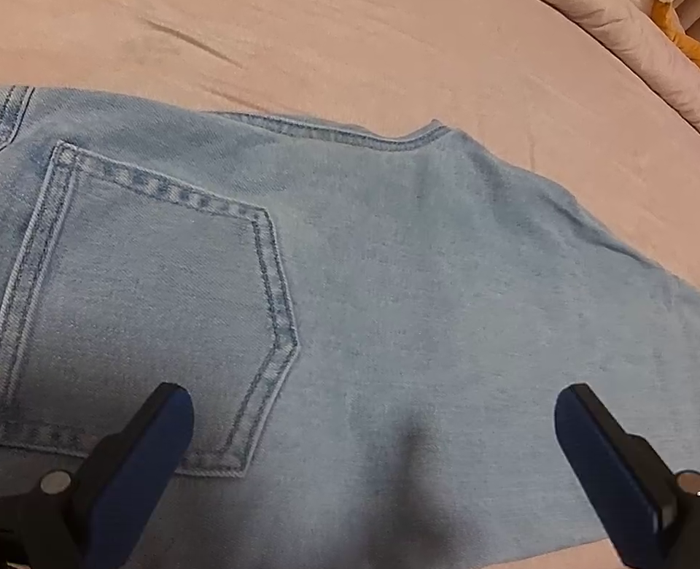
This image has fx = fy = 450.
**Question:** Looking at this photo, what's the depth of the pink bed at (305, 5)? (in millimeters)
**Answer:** Approx. 268 mm.

